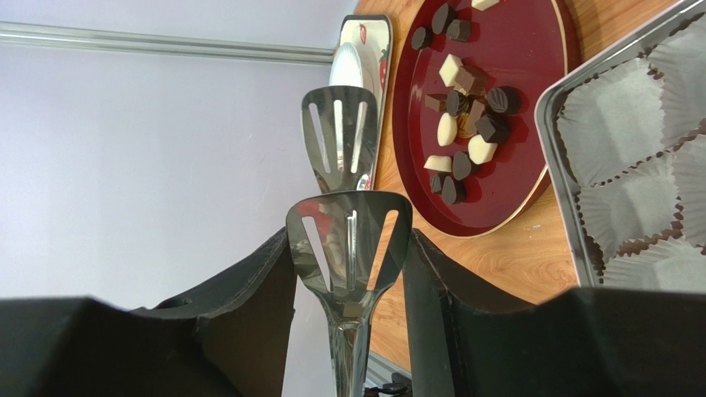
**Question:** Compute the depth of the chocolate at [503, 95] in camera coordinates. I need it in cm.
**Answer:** 34.0 centimeters

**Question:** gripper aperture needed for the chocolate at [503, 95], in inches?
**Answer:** 1.2 inches

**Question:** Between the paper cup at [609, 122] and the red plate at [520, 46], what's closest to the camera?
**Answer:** the paper cup

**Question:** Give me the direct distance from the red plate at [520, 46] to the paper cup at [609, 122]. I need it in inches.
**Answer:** 5.4 inches

